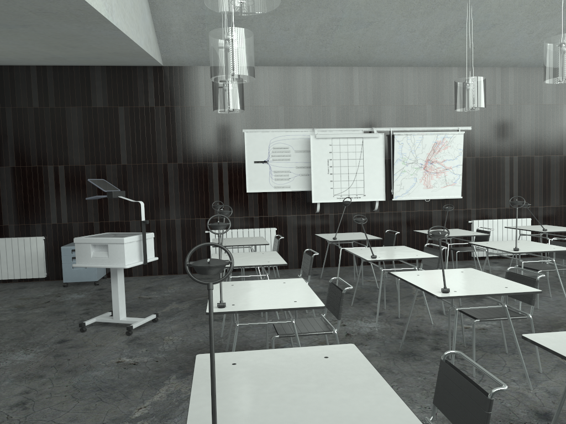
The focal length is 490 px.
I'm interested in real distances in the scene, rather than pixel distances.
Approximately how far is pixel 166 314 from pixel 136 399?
2.15 meters

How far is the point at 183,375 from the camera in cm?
362

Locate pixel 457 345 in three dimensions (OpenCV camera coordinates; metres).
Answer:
(1.46, 1.12, 4.08)

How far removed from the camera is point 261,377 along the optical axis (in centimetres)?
185

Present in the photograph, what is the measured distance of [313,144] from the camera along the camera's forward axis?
767cm

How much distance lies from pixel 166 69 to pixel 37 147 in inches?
89.1

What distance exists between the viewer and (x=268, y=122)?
7.79 metres

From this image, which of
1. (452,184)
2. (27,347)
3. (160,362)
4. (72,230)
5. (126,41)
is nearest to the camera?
(160,362)

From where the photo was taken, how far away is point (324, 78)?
7.90 metres

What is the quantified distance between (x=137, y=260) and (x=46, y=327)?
1.25 metres

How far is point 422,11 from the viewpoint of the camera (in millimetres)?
6678

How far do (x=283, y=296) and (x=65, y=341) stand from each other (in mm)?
2466

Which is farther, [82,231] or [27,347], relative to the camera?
[82,231]

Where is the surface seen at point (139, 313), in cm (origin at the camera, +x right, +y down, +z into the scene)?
(-158, 112, 539)

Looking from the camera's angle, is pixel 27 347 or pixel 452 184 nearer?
pixel 27 347

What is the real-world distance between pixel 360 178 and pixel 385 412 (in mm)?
6400

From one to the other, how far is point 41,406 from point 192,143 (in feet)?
16.6

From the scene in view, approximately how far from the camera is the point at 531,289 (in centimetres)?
319

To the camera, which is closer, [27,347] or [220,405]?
[220,405]

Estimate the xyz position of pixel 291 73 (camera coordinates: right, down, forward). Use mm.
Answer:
(137, -2213, 7833)

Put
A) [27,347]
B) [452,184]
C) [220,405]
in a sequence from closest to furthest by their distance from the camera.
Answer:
[220,405] < [27,347] < [452,184]

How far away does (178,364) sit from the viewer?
3.84 metres

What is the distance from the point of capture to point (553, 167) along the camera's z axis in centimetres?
845
